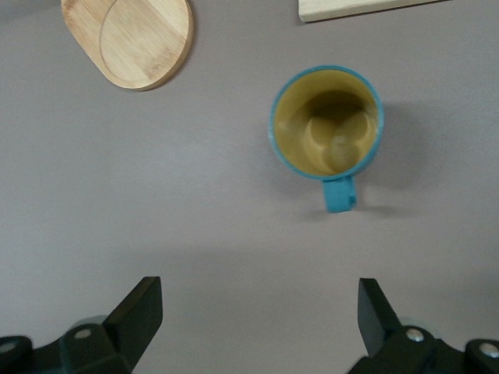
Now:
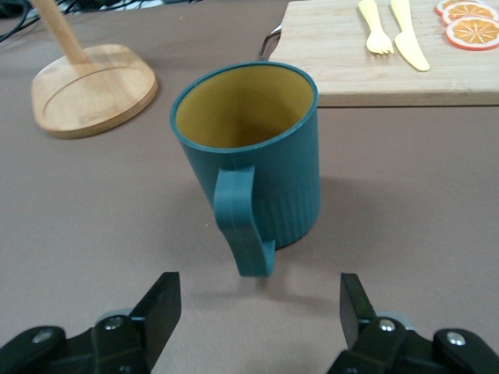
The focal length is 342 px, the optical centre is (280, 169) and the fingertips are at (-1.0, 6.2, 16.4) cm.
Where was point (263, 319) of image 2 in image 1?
[353, 223]
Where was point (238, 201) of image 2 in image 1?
[341, 201]
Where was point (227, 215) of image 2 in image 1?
[334, 206]
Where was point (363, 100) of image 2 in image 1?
[408, 2]
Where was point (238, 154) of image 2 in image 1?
[336, 176]
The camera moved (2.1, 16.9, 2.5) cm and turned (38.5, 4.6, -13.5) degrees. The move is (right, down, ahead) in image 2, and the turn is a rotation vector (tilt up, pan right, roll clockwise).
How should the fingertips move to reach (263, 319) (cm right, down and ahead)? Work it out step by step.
Same point in image 1: (353, 223)
Lens distortion: small
Without the rotation = (353, 223) rotated by (-38.5, -4.6, 13.5) degrees = (294, 559)
Shift in y = 559 − 319 = 240 px
Pixels from centre = 559 − 169 = 390 px
Depth = (focal length × move down − pixels from centre × move ahead) ÷ shift = (342 × 16.9 − 390 × 2.5) ÷ 240 = (5779.8 − 975) ÷ 240 = 4804.8 ÷ 240 = 20.0 cm
Right of the camera = (x − centre x) × depth ÷ focal length = (263 − 280) × 20.0 ÷ 342 = -1.0 cm
Down from the camera = (y − centre y) × depth ÷ focal length = (319 − 169) × 20.0 ÷ 342 = 8.8 cm
Offset = (right, down, depth) − fingertips = (-1.0, 8.8, 20.0) − (-1.0, 6.2, 16.4) = (0.0, 2.6, 3.6) cm
Is that point where the fingertips would close? no
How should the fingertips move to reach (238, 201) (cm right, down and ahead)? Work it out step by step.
Same point in image 1: (341, 201)
Lens distortion: small
Without the rotation = (341, 201) rotated by (-38.5, -4.6, 13.5) degrees = (283, 511)
Shift in y = 511 − 201 = 310 px
Pixels from centre = 511 − 169 = 342 px
Depth = (focal length × move down − pixels from centre × move ahead) ÷ shift = (342 × 16.9 − 342 × 2.5) ÷ 310 = (5779.8 − 855) ÷ 310 = 4924.8 ÷ 310 = 15.9 cm
Right of the camera = (x − centre x) × depth ÷ focal length = (238 − 280) × 15.9 ÷ 342 = -2.0 cm
Down from the camera = (y − centre y) × depth ÷ focal length = (201 − 169) × 15.9 ÷ 342 = 1.5 cm
Offset = (right, down, depth) − fingertips = (-2.0, 1.5, 15.9) − (-1.0, 6.2, 16.4) = (-1.0, -4.7, -0.5) cm
Is that point where the fingertips would close? no
